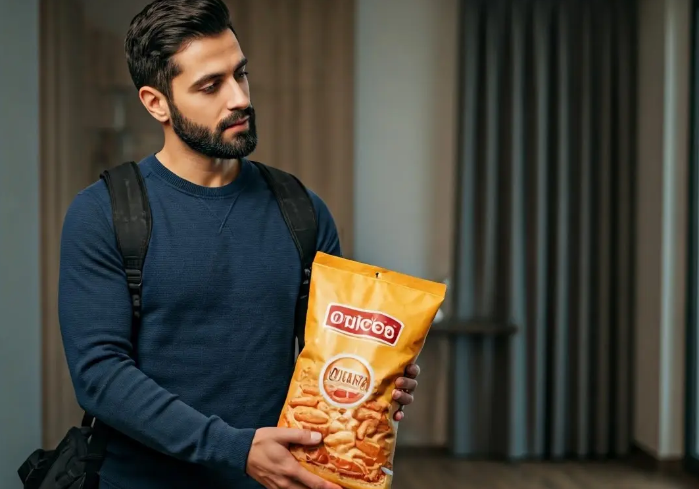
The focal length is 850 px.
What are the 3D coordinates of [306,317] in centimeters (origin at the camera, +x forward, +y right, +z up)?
(141, -7, -12)

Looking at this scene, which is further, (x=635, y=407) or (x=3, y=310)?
(x=635, y=407)

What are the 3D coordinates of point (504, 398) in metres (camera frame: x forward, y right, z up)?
(4.82, 0.88, -0.88)

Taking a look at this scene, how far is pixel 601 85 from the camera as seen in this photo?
479 cm

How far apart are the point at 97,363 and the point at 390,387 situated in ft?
1.42

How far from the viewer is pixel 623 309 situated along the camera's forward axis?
189 inches

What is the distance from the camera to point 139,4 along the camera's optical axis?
13.7 feet

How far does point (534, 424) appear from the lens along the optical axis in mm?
4769

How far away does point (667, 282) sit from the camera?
450cm

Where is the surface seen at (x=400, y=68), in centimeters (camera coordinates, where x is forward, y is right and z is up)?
(492, 29, 102)

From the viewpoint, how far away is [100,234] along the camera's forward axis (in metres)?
1.30

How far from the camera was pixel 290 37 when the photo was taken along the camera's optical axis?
473 centimetres

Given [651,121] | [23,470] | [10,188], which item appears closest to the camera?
[23,470]

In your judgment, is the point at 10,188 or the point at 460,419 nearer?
the point at 10,188

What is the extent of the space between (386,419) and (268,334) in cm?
25

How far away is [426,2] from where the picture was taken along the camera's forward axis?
16.1ft

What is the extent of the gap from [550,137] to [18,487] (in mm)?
3240

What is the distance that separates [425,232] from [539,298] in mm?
753

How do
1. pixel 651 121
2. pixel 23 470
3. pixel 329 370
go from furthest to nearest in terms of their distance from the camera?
pixel 651 121 > pixel 23 470 > pixel 329 370

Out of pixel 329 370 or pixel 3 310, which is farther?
pixel 3 310

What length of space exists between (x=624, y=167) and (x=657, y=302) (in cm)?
78

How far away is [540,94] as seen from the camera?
4726mm

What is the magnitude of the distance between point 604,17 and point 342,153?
166 centimetres
